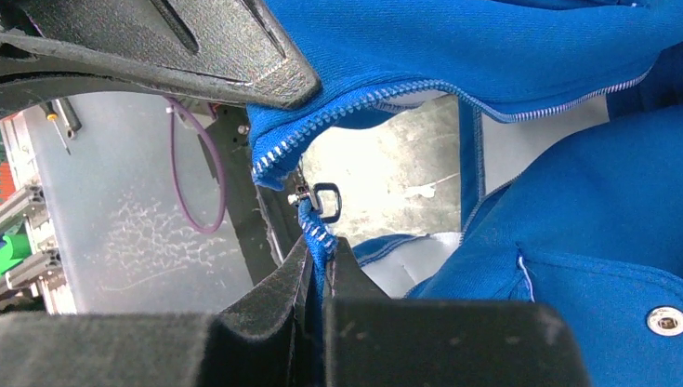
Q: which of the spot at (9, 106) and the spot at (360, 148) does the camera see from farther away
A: spot at (360, 148)
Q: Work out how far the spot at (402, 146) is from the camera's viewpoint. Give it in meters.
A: 0.425
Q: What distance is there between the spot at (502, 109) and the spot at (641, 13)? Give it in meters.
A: 0.057
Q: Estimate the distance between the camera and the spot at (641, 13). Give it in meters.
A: 0.144
